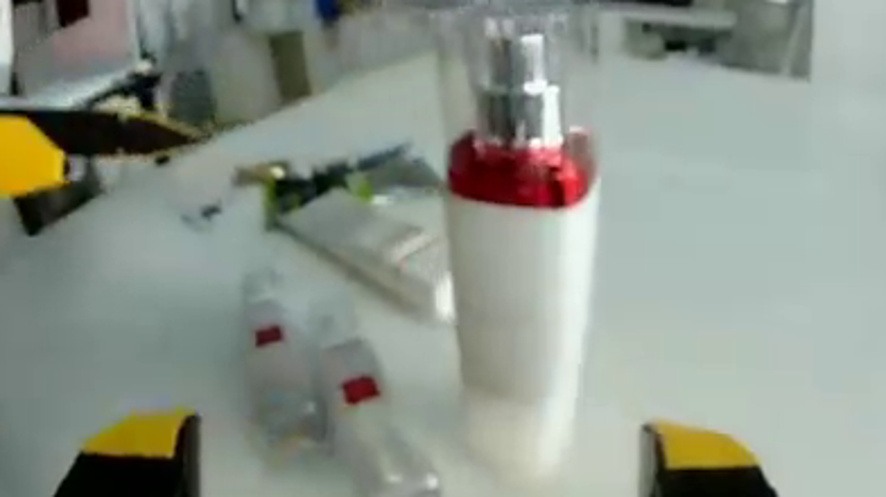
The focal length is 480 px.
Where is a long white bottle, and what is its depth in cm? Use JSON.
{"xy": [520, 159], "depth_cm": 11.6}
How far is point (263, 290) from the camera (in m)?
0.255
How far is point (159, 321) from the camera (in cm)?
27.4
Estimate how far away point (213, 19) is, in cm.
364.0
